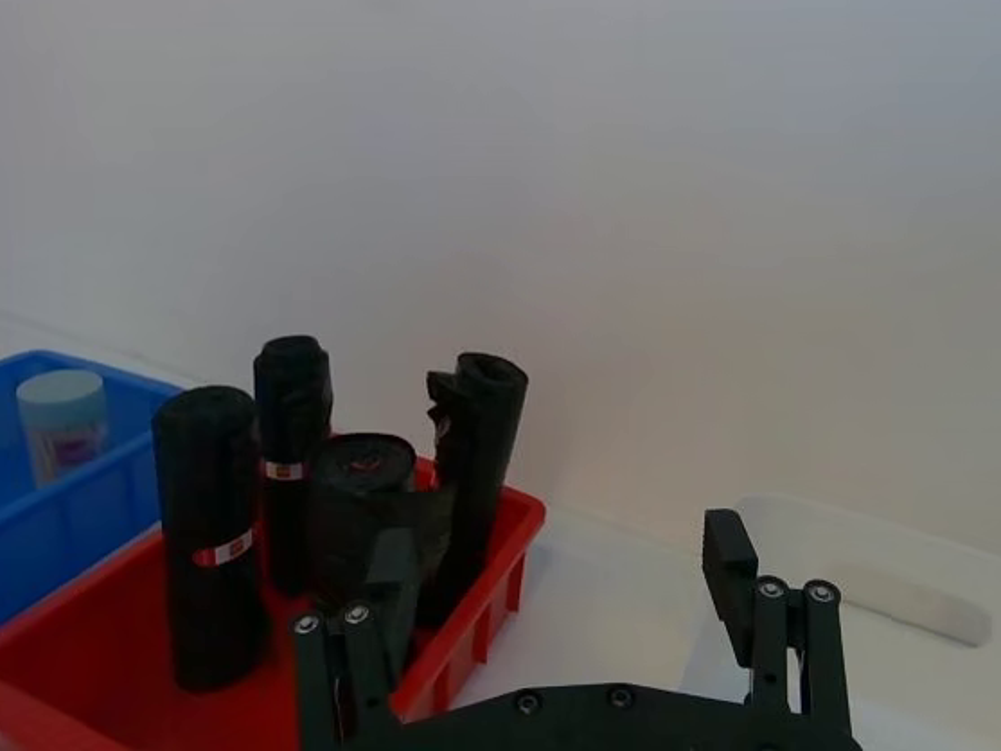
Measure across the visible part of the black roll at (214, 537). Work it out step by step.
Physical size ≈ 3.9 cm
Opposite edges: (164, 542), (251, 535)
Apparent size = √((251 - 164)² + (542 - 535)²) = 87 px
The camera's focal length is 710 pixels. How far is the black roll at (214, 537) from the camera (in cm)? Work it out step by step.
Distance = focal length · physical size / apparent size = 710 · 3.9 / 87 = 31.8 cm
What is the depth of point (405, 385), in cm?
58.6
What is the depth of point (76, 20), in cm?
60.7
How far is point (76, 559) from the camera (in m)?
0.427
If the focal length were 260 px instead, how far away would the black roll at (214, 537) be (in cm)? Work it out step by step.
Distance = focal length · physical size / apparent size = 260 · 3.9 / 87 = 11.7 cm
